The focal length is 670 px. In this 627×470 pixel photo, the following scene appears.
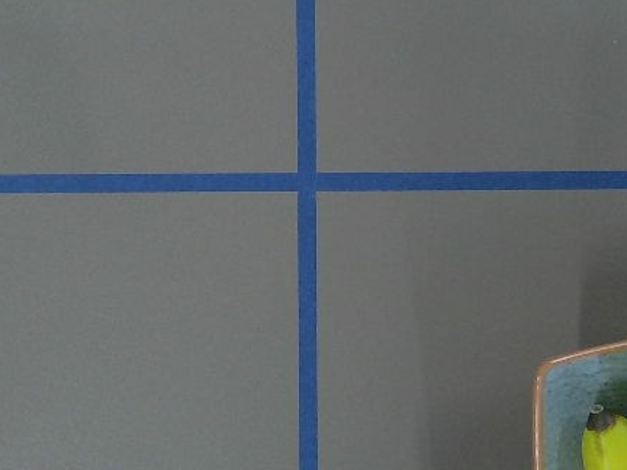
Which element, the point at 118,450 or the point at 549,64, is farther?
the point at 118,450

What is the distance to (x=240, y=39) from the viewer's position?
1.202ft

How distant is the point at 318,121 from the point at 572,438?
0.205 metres

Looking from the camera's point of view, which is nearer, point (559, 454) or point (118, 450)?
point (559, 454)

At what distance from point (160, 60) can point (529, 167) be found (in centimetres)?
21.0

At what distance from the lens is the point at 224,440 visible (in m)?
0.377

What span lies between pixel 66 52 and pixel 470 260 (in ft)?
0.814

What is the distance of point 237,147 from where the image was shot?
0.369 meters

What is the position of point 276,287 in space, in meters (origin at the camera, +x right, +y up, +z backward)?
(-0.020, -0.029, -0.372)

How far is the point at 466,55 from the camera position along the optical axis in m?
0.360

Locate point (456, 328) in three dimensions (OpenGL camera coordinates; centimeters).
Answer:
(7.8, -5.1, -36.7)

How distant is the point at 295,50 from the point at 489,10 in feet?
0.356

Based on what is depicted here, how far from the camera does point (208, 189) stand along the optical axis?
0.371 m

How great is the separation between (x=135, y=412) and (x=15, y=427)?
2.61 inches

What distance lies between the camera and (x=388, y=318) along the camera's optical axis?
1.212ft

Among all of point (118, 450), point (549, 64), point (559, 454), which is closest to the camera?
point (559, 454)

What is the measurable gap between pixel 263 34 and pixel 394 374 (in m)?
0.200

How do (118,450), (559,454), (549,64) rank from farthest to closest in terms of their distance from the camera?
(118,450), (549,64), (559,454)

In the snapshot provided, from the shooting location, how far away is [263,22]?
0.365m

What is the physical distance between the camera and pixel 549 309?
364 millimetres

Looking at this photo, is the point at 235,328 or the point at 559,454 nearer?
the point at 559,454

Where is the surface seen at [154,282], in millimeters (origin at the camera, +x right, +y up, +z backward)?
(-86, -26, -375)

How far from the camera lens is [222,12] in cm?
36.6
